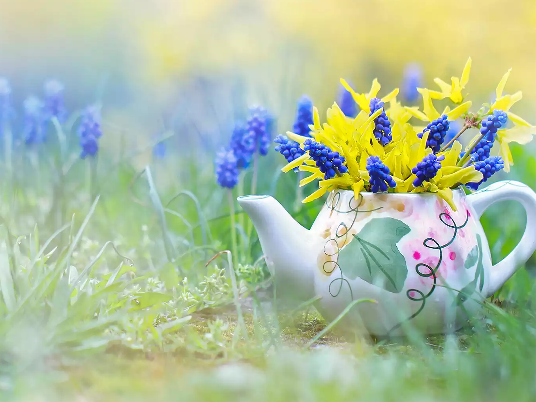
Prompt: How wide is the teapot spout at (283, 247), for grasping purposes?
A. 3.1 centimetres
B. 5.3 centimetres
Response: A

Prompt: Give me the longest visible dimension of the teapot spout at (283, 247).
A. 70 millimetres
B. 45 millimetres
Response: A

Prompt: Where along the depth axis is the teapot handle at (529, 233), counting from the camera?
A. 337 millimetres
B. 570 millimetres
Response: B

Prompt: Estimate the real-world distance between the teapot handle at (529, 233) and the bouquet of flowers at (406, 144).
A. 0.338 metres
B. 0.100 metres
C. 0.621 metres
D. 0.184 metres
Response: B

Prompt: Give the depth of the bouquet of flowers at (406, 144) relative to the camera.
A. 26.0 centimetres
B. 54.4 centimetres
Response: B

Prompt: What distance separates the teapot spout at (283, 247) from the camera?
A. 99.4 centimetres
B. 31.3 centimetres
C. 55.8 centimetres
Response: C

